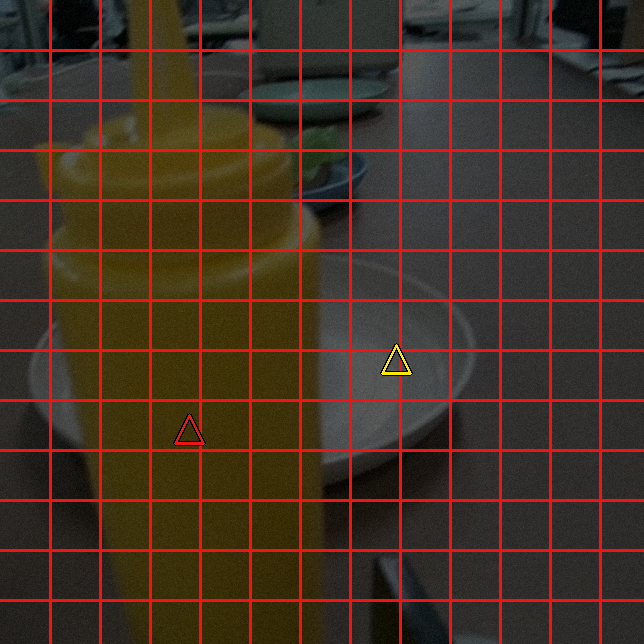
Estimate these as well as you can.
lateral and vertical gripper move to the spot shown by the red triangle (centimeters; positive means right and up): (+0, +5)
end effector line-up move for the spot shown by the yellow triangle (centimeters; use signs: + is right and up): (+9, +3)
